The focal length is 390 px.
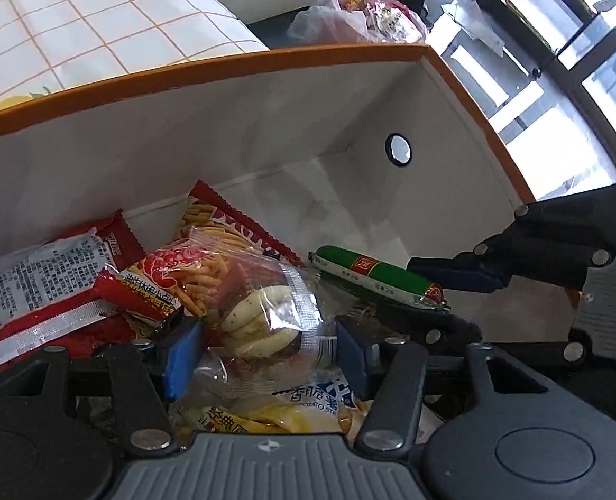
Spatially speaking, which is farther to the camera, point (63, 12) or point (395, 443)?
point (63, 12)

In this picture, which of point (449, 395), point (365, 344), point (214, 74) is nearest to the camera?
point (449, 395)

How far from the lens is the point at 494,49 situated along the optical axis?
1427mm

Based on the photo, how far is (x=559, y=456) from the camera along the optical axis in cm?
5.1

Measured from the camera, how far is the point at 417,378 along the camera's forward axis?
8.5 cm

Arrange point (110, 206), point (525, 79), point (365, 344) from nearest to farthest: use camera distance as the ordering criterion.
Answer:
point (365, 344)
point (110, 206)
point (525, 79)

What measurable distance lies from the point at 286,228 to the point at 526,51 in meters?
1.889

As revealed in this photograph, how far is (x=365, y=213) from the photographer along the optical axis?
281 millimetres

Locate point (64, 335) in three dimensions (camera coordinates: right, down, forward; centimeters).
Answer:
(-11.3, 4.2, 15.6)

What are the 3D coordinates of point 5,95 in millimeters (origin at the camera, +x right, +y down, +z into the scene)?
(-217, -111, 207)

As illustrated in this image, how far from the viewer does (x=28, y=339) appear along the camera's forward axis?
0.481ft

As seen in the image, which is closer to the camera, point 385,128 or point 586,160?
point 385,128

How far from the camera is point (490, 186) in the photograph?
0.208 metres

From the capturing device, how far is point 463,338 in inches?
5.78

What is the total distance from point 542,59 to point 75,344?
6.652ft

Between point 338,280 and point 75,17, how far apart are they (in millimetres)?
305

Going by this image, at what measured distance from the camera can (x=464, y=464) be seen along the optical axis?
5.4 cm

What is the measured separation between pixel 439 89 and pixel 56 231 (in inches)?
9.10

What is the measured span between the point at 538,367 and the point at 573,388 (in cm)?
1.6

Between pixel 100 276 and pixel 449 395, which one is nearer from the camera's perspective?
pixel 449 395

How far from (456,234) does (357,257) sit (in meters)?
0.074

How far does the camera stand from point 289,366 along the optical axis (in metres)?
0.138

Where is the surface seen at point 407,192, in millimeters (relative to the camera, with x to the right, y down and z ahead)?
(69, -39, 264)
